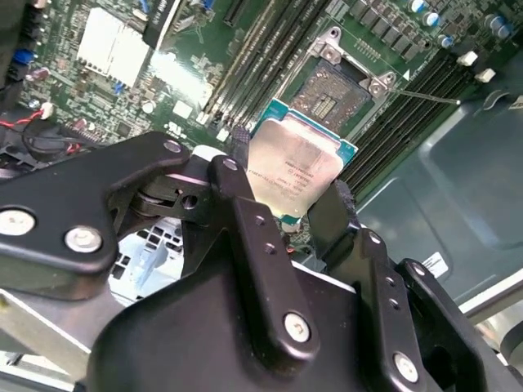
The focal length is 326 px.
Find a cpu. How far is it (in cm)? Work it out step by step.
Location: (299, 160)
Edges: (252, 132), (324, 191)
Apparent span = √((324 − 252)² + (191 − 132)²) = 93 px
Actual span ≈ 4.4 cm
Distance = focal length × actual span / apparent span = 326 × 4.4 / 93 = 15.4 cm
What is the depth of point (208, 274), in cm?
7.2
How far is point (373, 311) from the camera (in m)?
0.08
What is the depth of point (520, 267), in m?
0.16
